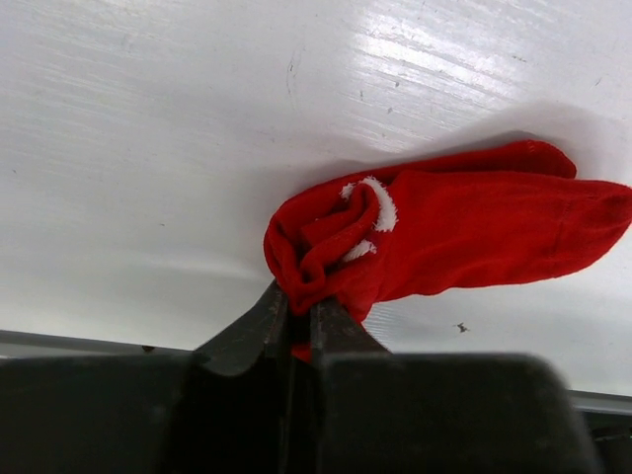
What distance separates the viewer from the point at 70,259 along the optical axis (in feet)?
0.548

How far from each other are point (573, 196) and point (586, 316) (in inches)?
5.09

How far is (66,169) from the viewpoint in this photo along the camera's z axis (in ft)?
0.429

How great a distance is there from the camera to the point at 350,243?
0.129 meters

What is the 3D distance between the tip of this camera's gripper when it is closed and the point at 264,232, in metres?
0.028

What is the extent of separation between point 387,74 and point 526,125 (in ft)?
0.167

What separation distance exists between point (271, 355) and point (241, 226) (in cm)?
7.9

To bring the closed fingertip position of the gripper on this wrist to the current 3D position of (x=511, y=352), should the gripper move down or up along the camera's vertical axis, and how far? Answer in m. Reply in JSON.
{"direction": "down", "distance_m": 0.057}

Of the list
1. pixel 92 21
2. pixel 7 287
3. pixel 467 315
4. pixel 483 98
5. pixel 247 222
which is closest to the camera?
pixel 92 21

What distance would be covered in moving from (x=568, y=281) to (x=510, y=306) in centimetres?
3.1

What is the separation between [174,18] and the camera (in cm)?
9.7

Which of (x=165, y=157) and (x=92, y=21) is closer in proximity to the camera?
(x=92, y=21)

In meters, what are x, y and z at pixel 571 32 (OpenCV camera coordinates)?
(0.068, -0.056, 0.103)

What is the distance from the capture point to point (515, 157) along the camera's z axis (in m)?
0.129

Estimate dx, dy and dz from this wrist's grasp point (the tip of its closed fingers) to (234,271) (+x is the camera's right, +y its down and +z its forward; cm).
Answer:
(-3.3, -0.3, 2.8)

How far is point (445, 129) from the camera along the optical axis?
12.5 centimetres

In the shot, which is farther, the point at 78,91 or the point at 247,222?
the point at 247,222

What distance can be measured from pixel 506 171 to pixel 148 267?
15.1 centimetres

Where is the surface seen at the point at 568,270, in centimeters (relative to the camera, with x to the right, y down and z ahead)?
(10.3, 1.1, 15.8)

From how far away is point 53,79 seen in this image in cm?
10.7

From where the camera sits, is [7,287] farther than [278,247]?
Yes

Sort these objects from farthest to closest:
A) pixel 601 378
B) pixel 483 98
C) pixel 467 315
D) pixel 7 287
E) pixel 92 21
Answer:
pixel 601 378
pixel 467 315
pixel 7 287
pixel 483 98
pixel 92 21

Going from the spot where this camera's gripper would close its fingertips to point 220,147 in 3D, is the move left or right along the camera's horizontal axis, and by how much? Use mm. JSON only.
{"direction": "left", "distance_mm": 26}

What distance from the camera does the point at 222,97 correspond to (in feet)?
0.371

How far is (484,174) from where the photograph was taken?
12.9 centimetres

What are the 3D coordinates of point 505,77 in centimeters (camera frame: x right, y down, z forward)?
(5.4, -4.8, 11.2)

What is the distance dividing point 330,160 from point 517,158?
0.064 metres
